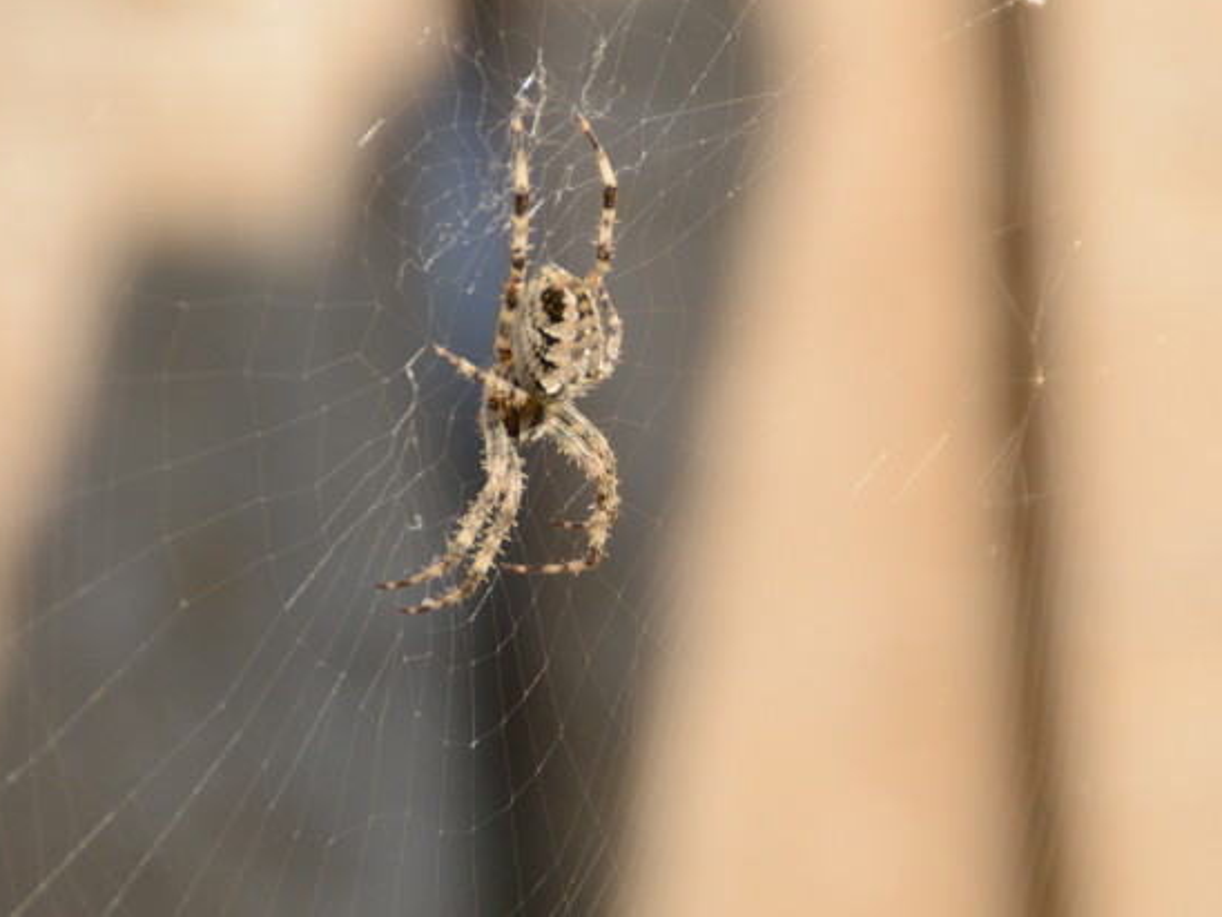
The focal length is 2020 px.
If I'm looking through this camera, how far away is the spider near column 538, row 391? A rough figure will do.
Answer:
The photo places the spider near column 538, row 391 at a depth of 12cm.
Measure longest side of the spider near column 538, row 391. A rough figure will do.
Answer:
Along its longest axis, the spider near column 538, row 391 measures 3cm.
